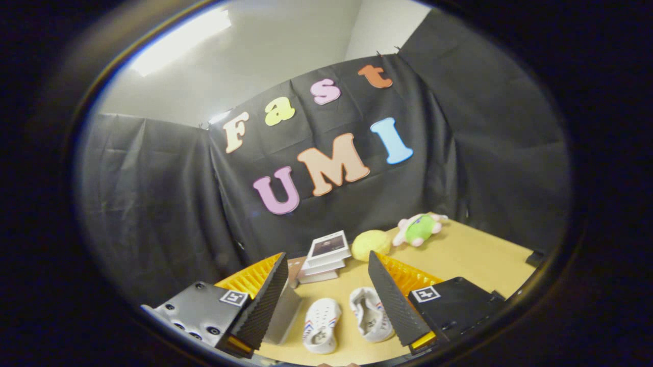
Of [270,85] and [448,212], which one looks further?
[270,85]

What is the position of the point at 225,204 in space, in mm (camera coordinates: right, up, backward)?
(-840, -135, -1136)

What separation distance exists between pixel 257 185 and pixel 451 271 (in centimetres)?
127.7

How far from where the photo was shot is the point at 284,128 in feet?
3.717

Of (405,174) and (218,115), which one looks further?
(218,115)

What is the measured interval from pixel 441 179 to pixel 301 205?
39.41 inches

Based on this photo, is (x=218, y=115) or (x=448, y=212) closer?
(x=448, y=212)

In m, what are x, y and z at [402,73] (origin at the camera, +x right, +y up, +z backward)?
(0.564, 1.059, -0.923)

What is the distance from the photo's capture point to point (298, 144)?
1.122 metres

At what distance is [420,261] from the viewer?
1.612 feet

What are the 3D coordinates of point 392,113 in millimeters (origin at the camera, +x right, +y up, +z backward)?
(430, 612, -1011)

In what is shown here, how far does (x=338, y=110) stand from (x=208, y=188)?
1.186m

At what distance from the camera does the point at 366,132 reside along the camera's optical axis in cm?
105.5

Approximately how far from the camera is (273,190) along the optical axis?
1170 mm

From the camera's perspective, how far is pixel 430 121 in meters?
0.939

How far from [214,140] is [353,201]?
4.419 ft

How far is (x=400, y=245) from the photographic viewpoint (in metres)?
0.677

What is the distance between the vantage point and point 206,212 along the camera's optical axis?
3.192 feet

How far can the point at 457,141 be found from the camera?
884 millimetres

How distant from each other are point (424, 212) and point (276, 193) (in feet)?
3.455

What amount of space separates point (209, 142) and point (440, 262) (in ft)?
6.088
